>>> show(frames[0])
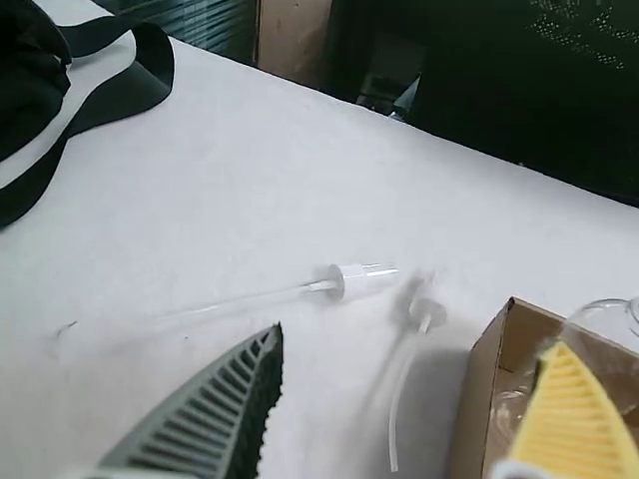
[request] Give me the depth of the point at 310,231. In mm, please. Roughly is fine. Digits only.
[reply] 315
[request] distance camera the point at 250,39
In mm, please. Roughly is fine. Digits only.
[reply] 1001
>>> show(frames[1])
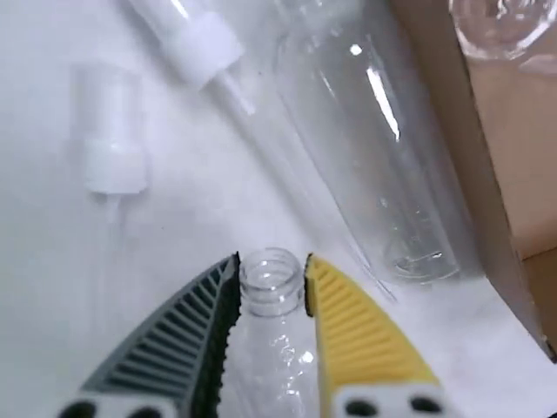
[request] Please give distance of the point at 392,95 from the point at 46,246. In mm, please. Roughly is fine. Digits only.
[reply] 155
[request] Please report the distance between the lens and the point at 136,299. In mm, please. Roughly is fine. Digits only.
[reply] 185
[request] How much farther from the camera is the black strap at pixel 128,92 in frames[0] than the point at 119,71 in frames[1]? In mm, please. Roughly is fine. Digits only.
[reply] 221
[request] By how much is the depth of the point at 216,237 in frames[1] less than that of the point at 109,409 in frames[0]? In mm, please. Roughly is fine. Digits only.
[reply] 38
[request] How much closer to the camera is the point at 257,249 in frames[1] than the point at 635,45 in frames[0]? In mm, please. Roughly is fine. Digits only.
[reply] 247
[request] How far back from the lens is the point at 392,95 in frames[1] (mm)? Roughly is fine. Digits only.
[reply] 149
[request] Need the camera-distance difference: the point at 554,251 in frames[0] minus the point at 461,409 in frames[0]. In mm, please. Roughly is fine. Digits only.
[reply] 112
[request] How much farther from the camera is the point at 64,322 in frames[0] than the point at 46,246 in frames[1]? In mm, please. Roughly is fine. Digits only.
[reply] 67
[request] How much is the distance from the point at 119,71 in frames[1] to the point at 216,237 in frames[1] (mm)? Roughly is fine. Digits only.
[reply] 75
